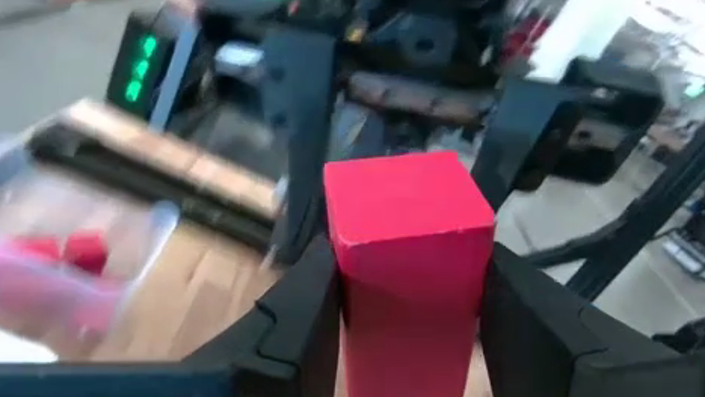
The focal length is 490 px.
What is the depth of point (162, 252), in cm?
56.8
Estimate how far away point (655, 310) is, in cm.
369.5
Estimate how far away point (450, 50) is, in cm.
20.3
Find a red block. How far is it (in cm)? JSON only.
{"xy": [409, 210], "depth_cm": 9.5}
